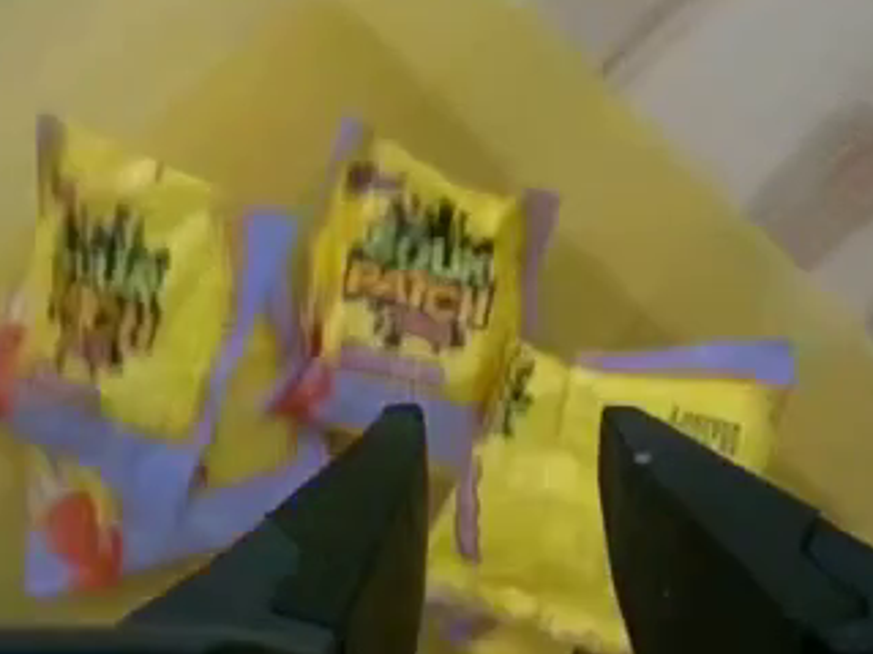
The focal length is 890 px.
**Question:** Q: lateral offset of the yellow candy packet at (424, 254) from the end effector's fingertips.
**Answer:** Left: 1.3 cm

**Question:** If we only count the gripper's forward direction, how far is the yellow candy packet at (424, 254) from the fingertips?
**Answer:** Around 10.8 cm

